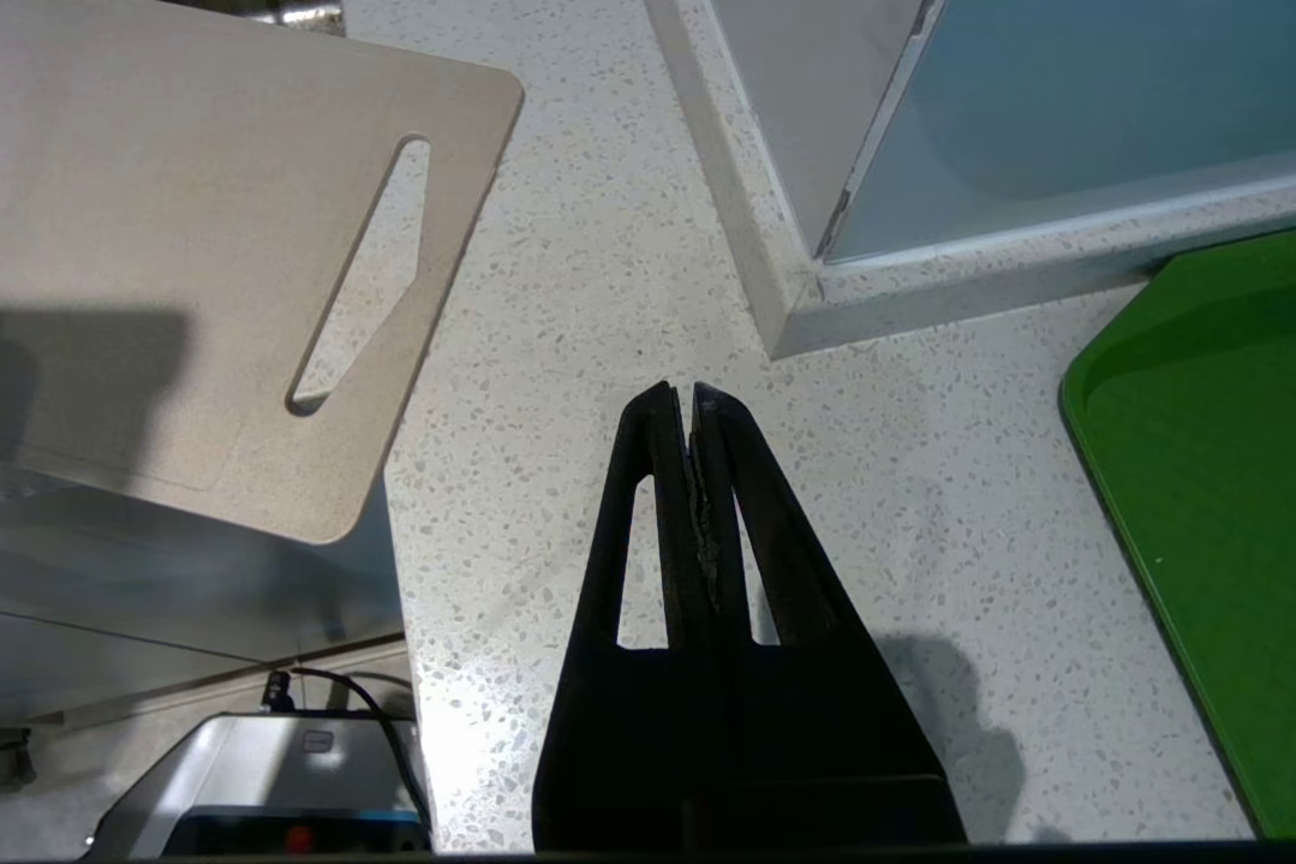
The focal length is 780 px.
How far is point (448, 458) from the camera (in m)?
0.30
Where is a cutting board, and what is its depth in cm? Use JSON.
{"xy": [121, 154], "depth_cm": 36.0}
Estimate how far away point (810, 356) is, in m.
0.32
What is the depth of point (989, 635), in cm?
27.9
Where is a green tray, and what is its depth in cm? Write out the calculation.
Position in the image: (1220, 386)
Edge pixels: (1219, 248), (1219, 745)
Size in pixels = 745 − 248 = 497 px
Real size ≈ 18.6 cm
Distance = focal length × real size / size in pixels = 780 × 18.6 / 497 = 29.2 cm
